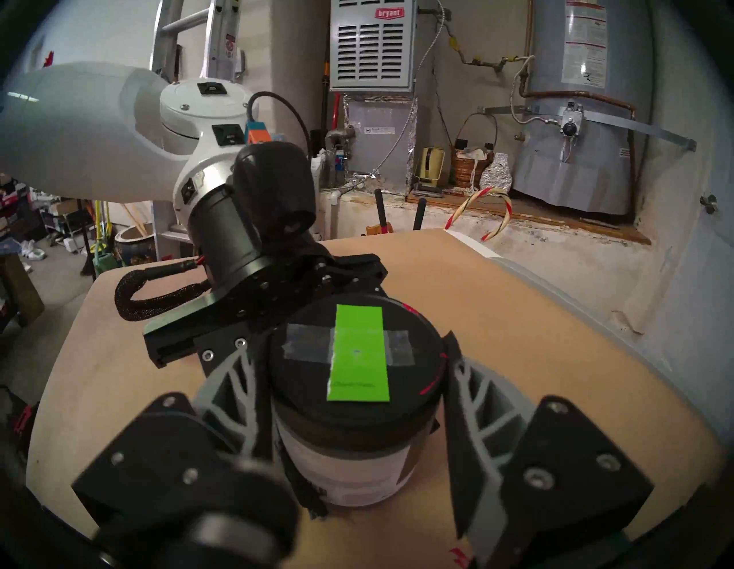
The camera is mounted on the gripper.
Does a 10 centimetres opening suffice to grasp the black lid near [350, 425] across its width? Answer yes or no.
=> Yes
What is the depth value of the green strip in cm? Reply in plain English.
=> Somewhere near 9 centimetres.
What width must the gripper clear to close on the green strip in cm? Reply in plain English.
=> I'd put it at 2 centimetres.
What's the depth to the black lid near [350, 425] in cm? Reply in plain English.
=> It's 8 centimetres away.
